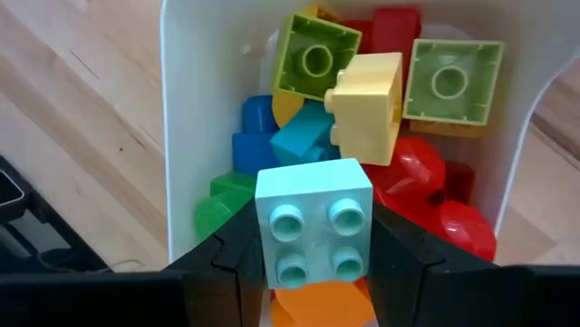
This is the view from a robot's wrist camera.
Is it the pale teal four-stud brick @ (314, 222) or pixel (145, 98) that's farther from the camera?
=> I'd go with pixel (145, 98).
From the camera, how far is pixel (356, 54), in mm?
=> It's about 125 millimeters away.
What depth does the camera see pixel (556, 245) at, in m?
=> 0.157 meters or so.
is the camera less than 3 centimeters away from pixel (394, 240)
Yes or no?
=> no
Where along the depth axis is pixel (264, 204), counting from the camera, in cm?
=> The depth is 8.1 centimeters.
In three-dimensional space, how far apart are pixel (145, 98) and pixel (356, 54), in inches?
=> Somewhere around 6.8 inches.
